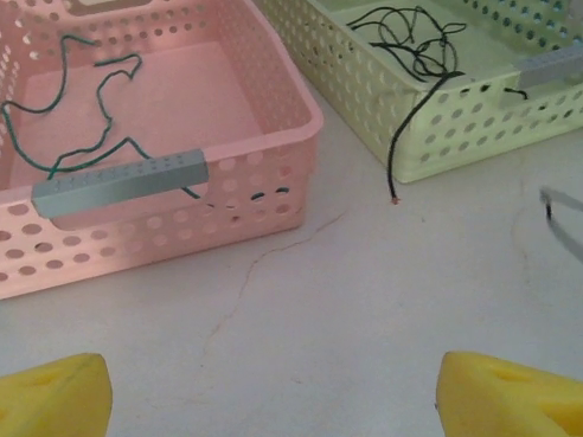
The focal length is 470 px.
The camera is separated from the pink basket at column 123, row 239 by 25.0cm.
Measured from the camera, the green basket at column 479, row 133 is 30.5cm away.
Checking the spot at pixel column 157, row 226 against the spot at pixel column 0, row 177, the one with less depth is the spot at pixel column 157, row 226.
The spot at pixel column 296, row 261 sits 27.9cm from the camera.
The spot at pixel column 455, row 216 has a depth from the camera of 30.1cm.
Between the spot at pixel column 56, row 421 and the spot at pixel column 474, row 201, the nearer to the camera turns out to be the spot at pixel column 56, row 421.
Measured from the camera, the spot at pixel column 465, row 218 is 29.9cm away.
